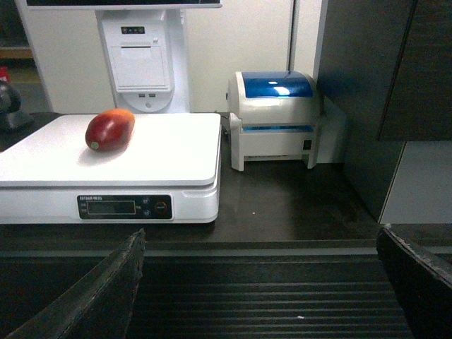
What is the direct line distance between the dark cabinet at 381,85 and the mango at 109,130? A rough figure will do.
358 mm
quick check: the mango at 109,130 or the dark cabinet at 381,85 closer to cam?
The dark cabinet
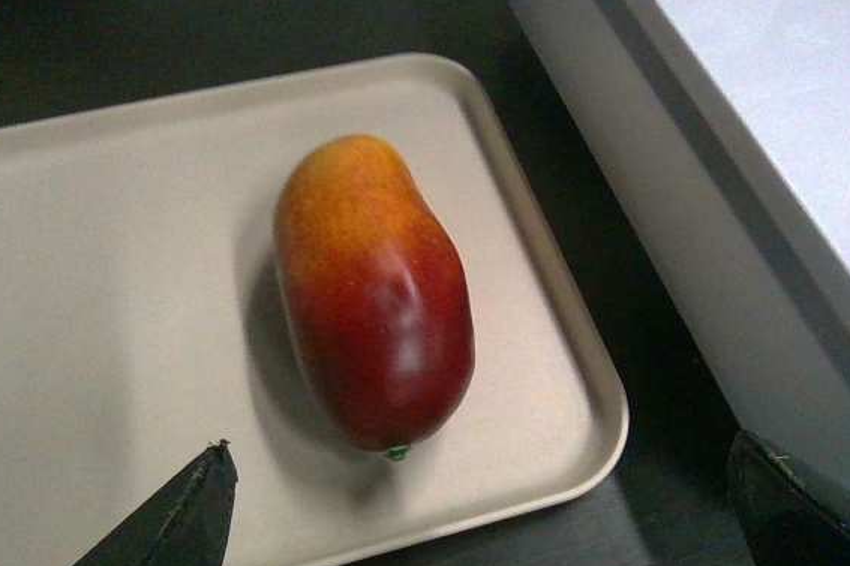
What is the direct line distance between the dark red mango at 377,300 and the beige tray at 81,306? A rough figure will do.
137 mm
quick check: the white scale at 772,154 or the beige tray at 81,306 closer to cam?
The white scale
